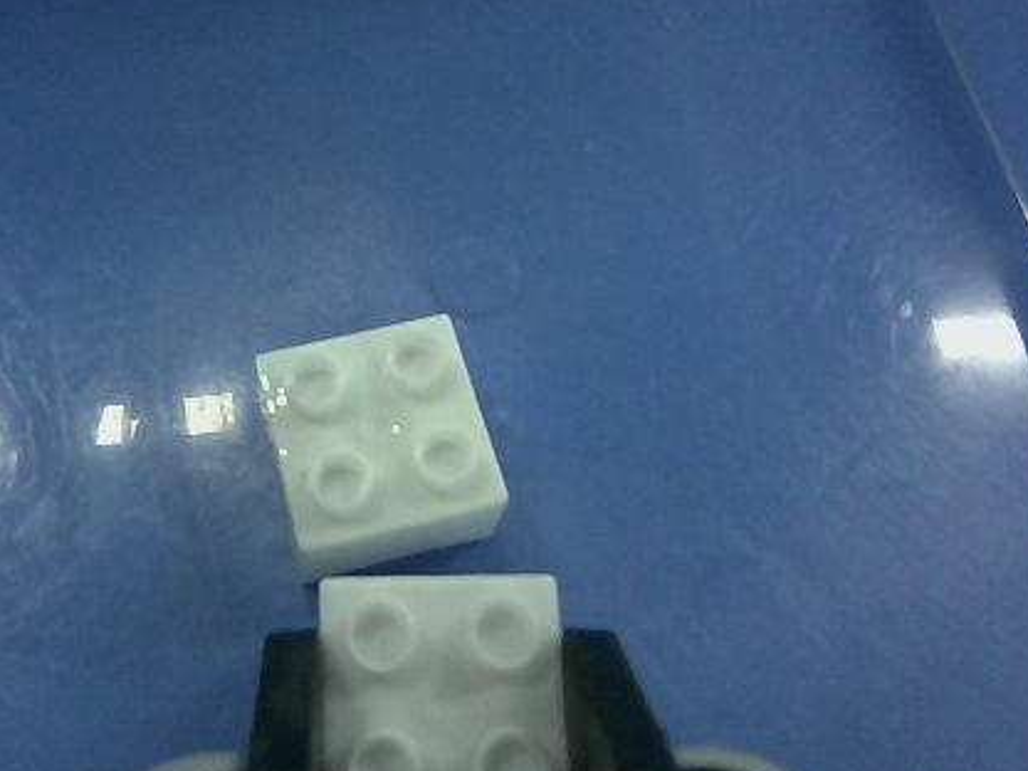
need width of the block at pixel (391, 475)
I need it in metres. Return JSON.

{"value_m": 0.031}

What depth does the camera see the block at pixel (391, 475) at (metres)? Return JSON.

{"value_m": 0.171}

